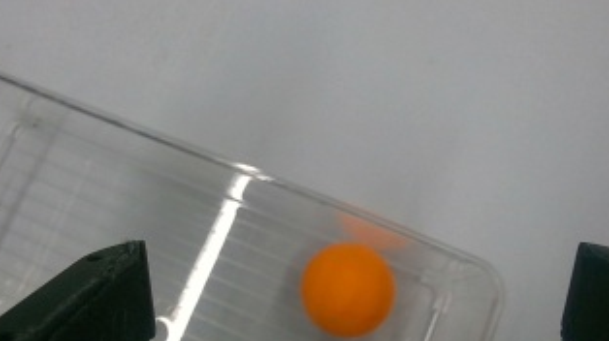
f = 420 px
- Do you know how wide the small orange ball seen at (346, 291) is?
- 3.9 centimetres.
- How far is the small orange ball seen at (346, 291) from where the picture was taken?
- 16.9 centimetres.
